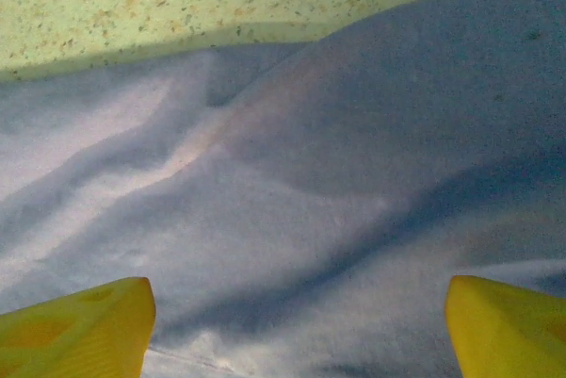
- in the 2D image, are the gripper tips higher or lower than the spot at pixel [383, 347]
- In the 2D image, the gripper tips appear higher than the spot at pixel [383, 347].
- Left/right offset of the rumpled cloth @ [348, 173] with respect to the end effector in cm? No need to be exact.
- 2 centimeters to the right, approximately.
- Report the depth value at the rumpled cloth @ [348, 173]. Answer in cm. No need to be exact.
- That's 13 centimeters.
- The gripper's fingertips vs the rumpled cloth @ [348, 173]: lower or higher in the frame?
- In the frame, the gripper's fingertips appear lower than the rumpled cloth @ [348, 173].
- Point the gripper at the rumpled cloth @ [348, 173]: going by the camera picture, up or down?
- Go up to aim at the rumpled cloth @ [348, 173].
